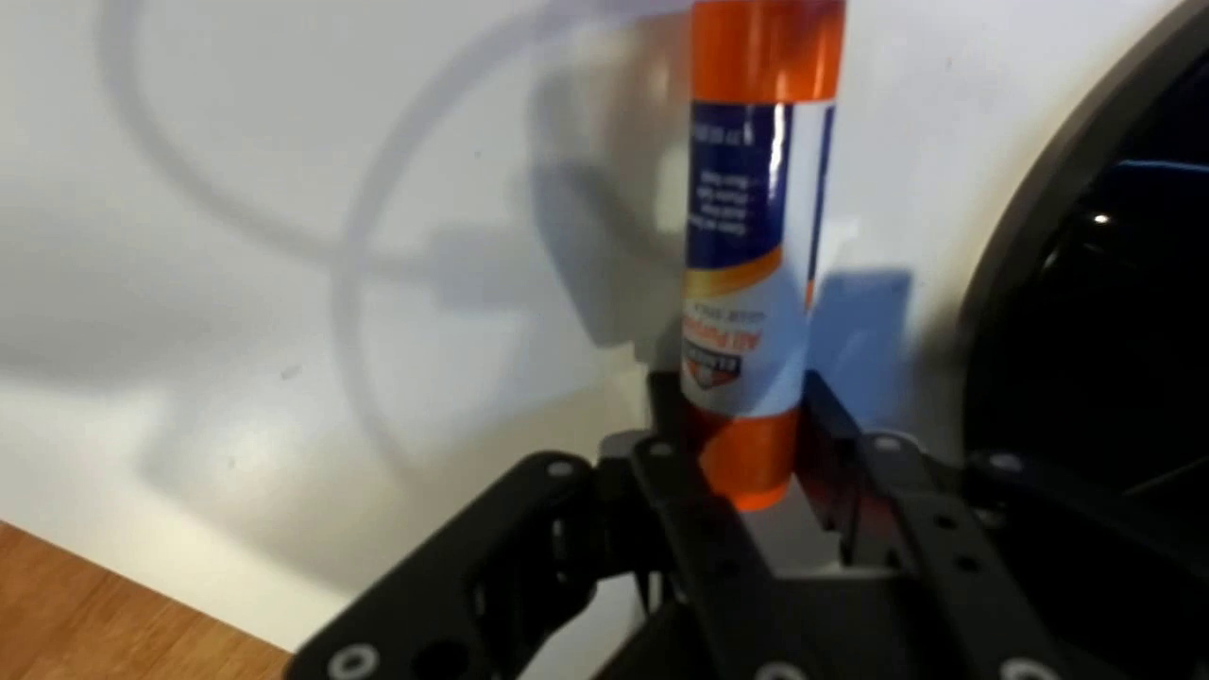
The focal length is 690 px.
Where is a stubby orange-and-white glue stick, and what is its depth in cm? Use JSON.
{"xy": [766, 41], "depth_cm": 11.4}
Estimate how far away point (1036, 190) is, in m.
0.17
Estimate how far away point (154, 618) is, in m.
0.17
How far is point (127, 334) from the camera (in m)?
0.14
